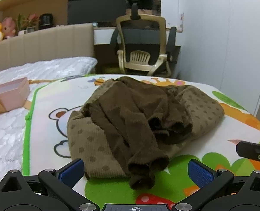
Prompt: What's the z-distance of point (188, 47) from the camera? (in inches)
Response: 59.6

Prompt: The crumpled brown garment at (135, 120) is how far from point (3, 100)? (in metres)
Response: 0.471

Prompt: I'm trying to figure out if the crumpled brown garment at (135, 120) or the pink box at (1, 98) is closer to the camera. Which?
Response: crumpled brown garment

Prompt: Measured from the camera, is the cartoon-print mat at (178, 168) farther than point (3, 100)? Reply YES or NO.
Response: NO

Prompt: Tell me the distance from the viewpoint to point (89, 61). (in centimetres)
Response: 127.7

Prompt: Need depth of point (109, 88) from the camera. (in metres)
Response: 0.432

